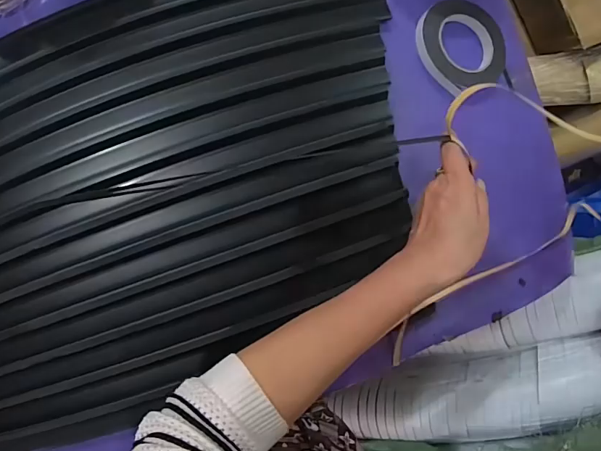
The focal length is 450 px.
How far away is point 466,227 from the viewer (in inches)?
12.15

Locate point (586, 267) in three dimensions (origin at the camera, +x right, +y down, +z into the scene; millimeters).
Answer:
(544, 78, 721)

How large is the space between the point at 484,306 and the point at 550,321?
369 millimetres

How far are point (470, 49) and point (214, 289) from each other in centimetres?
43.1

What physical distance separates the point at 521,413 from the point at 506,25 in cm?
73.3

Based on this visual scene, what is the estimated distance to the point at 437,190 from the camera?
12.95 inches

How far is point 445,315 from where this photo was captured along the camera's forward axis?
0.548 metres

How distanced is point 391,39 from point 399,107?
0.084 meters

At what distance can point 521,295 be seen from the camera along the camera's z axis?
0.561 metres

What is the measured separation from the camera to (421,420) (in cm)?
88.3

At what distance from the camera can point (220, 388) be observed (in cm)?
26.1

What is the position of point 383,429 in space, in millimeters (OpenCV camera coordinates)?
(191, 464, 932)

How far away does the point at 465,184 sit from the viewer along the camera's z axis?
1.046 ft

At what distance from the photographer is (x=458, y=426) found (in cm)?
84.4

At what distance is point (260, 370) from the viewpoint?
0.274 meters

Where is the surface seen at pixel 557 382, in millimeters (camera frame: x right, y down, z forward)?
(516, 311, 747)

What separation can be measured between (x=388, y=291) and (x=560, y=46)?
41.50 inches
